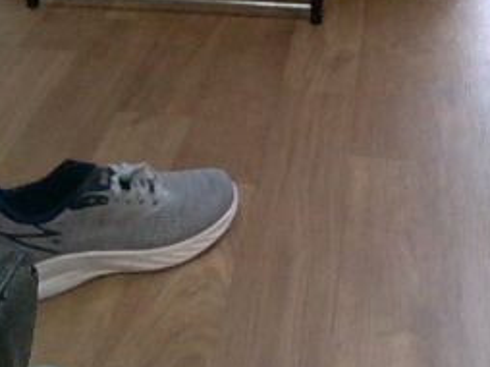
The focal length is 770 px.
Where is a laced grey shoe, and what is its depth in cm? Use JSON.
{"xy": [89, 221], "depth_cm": 75.4}
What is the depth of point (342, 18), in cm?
127.7
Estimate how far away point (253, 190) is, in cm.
89.4
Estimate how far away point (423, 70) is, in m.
1.128
